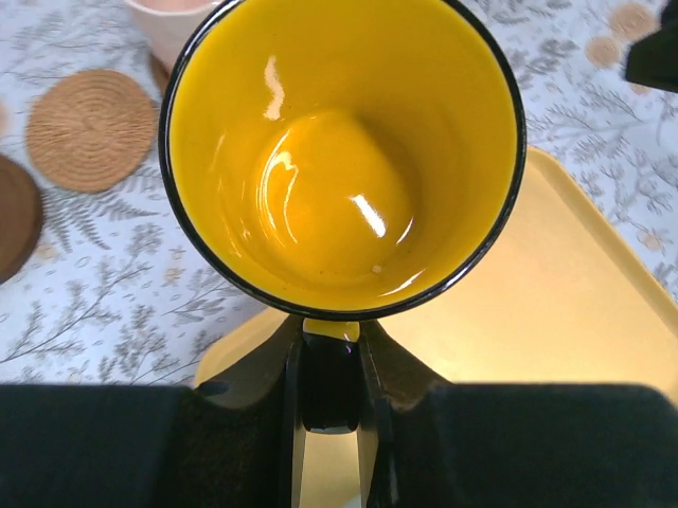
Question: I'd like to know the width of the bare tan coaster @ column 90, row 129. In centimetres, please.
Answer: 9.7 centimetres

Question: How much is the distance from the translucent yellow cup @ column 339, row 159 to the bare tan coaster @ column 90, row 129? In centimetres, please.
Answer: Close to 25.7 centimetres.

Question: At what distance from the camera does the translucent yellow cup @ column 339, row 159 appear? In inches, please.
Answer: Maybe 5.8 inches.

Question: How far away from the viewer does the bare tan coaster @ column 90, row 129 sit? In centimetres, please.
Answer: Its depth is about 30.8 centimetres.

